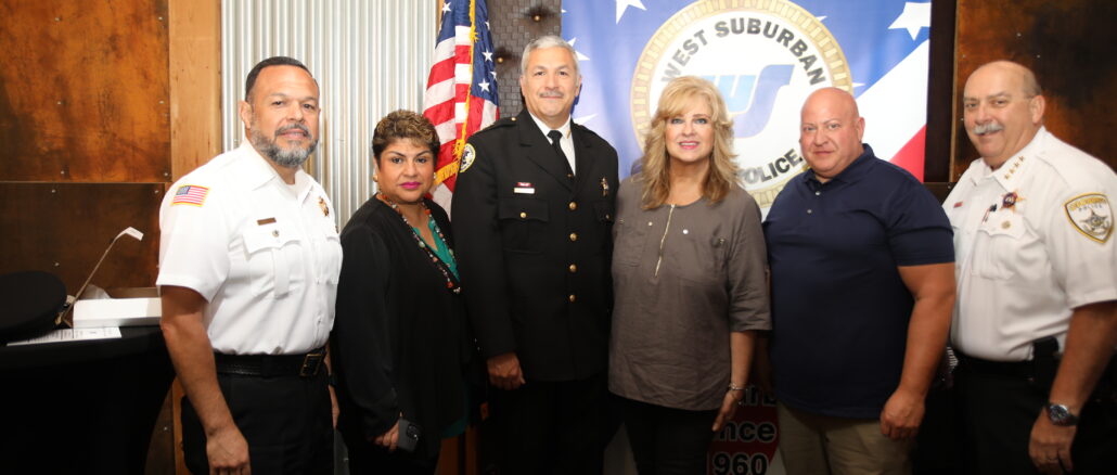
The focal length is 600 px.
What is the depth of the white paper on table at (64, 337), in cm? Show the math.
Opposite edges: (9, 342), (121, 335)
Real size ≈ 31.6 cm
Apparent size = √((121 − 9)² + (342 − 335)²) = 112 px
Depth = focal length × real size / apparent size = 600 × 31.6 / 112 = 169.3 cm
